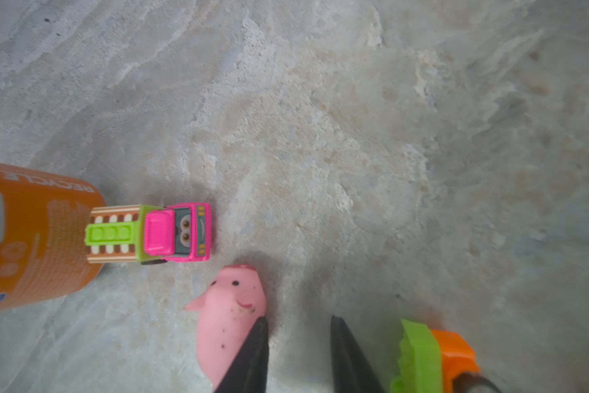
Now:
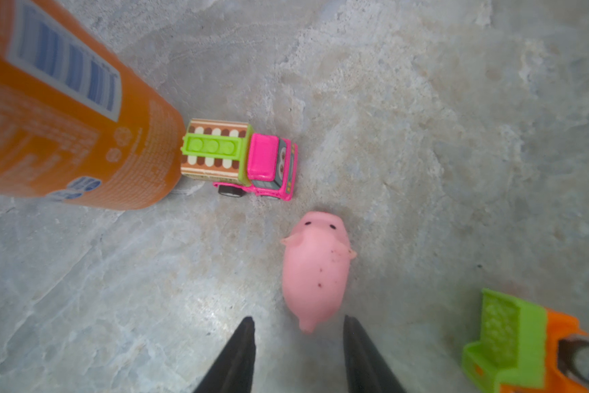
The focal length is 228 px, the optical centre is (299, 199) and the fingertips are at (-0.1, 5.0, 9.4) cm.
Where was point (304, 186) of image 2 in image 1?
[224, 240]
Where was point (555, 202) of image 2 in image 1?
[466, 216]
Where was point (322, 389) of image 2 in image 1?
out of view
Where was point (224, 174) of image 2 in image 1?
[125, 258]
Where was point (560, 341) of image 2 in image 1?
[454, 381]
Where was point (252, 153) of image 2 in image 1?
[147, 233]
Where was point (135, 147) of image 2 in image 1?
[35, 253]
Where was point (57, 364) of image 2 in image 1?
out of view
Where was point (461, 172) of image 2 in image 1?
[369, 201]
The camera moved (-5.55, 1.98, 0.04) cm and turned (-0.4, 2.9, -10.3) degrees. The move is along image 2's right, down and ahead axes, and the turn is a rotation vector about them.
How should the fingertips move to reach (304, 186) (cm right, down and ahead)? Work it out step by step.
Match in image 1: (224, 240)
Lens distortion: small
Corrected for the turn = (224, 240) rotated by (0.4, -2.9, 10.3) degrees = (205, 224)
Parallax in x = 205 - 304 = -99 px
Pixels from centre = 205 - 299 = -94 px
Depth = (focal length * move right - pixels from centre * move ahead) / parallax = (228 * (-5.55) - (-94) * 0.04) / (-99) = (-1265.4 - (-3.76)) / (-99) = -1261.64 / (-99) = 12.7 cm
Right of the camera = (x - centre x) * depth / focal length = (304 - 299) * 12.7 / 228 = 0.3 cm
Down from the camera = (y - centre y) * depth / focal length = (186 - 199) * 12.7 / 228 = -0.7 cm
Offset = (right, down, depth) - fingertips = (0.3, -0.7, 12.7) - (-0.1, 5.0, 9.4) = (0.4, -5.7, 3.3) cm
Between the fingers? no
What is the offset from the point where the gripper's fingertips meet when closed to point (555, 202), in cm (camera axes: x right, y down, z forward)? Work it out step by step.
Match in image 1: (466, 216)
Lens distortion: small
Corrected for the turn = (466, 216) rotated by (0.4, -2.9, 10.3) degrees = (443, 241)
Parallax in x = 443 - 555 = -112 px
Pixels from centre = 443 - 299 = 144 px
Depth = (focal length * move right - pixels from centre * move ahead) / parallax = (228 * (-5.55) - 144 * 0.04) / (-112) = (-1265.4 - 5.76) / (-112) = -1271.16 / (-112) = 11.3 cm
Right of the camera = (x - centre x) * depth / focal length = (555 - 299) * 11.3 / 228 = 12.7 cm
Down from the camera = (y - centre y) * depth / focal length = (202 - 199) * 11.3 / 228 = 0.1 cm
Offset = (right, down, depth) - fingertips = (12.7, 0.1, 11.3) - (-0.1, 5.0, 9.4) = (12.8, -4.9, 1.9) cm
Between the fingers? no
